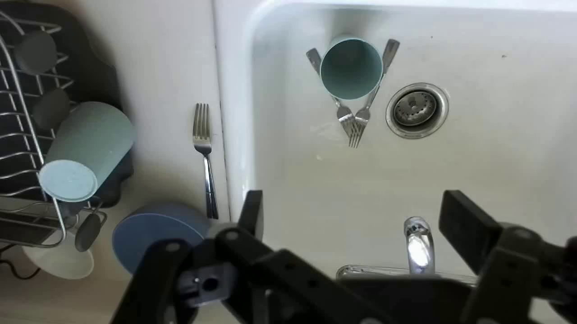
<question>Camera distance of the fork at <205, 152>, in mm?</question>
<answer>around 493 millimeters</answer>
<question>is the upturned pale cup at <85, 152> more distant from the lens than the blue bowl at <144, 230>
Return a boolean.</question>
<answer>false</answer>
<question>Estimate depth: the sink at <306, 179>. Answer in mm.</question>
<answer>around 683 millimeters</answer>
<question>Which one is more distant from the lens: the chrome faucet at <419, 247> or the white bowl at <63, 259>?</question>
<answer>the white bowl</answer>
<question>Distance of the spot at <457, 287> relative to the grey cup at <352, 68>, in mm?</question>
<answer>around 508 millimeters</answer>
